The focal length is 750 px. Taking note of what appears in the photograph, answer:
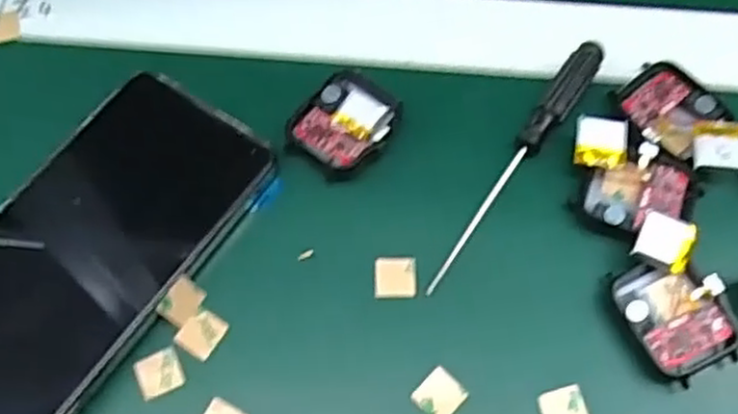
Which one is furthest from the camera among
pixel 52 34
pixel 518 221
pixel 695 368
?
pixel 52 34

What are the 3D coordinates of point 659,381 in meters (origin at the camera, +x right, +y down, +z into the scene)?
(0.107, 0.065, 0.276)

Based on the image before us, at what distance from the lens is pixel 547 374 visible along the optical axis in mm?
280

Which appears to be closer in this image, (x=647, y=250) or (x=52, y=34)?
(x=647, y=250)

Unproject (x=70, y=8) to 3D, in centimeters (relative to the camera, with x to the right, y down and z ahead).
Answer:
(-13.9, -9.3, 34.9)

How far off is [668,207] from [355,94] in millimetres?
137

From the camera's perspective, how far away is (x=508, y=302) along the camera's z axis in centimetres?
29.0

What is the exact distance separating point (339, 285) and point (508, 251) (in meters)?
0.069

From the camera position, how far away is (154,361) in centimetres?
28.3

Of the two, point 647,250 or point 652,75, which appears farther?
point 652,75

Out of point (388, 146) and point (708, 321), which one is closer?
point (708, 321)

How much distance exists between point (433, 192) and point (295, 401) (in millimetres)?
100

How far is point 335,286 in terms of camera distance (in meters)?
0.294

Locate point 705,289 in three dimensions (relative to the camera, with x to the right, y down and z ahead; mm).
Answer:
(127, 31, 282)

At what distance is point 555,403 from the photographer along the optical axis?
27.5 cm

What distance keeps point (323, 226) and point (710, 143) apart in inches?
6.28

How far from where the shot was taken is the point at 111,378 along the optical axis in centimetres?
27.8

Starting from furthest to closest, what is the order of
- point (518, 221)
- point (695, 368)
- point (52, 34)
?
1. point (52, 34)
2. point (518, 221)
3. point (695, 368)

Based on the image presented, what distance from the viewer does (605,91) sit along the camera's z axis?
1.068ft

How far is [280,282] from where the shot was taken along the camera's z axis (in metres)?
0.293

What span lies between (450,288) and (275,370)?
0.244 feet

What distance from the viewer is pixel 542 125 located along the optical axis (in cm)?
31.0

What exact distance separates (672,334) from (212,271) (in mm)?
177
